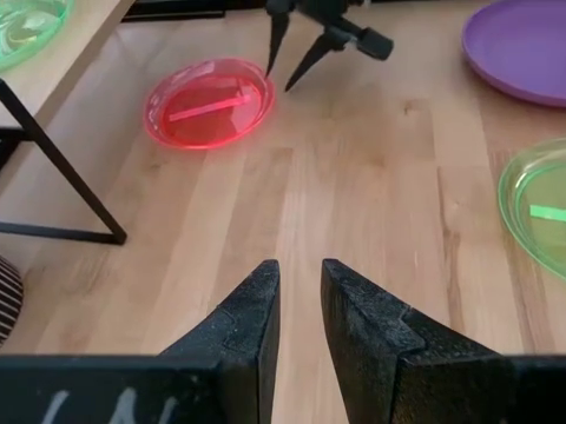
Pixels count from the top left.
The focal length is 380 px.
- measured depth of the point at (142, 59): 53.5cm
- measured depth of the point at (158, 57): 53.3cm
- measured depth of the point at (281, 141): 41.0cm
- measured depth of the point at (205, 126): 43.7cm
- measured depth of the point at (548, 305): 28.4cm
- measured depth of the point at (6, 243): 37.3cm
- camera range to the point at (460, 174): 36.0cm
